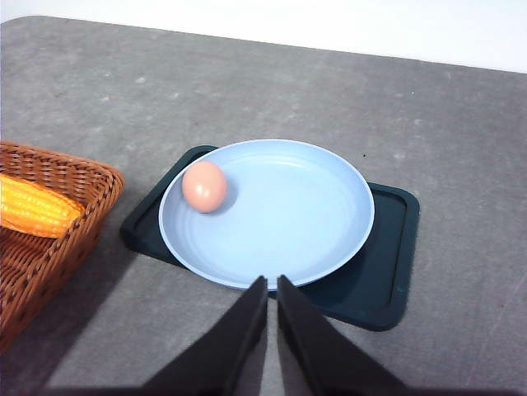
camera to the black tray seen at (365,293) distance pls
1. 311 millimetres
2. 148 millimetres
1.
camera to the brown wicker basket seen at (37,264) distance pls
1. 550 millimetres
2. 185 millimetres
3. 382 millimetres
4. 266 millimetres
4.
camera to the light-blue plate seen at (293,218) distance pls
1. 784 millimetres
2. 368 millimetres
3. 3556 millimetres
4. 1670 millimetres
2.
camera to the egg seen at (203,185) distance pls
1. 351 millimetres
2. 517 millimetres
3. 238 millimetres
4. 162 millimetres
1.
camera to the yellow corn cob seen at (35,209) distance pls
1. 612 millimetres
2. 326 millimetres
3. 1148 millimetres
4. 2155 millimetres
2.
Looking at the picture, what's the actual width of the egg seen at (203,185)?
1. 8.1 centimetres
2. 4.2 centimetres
2.
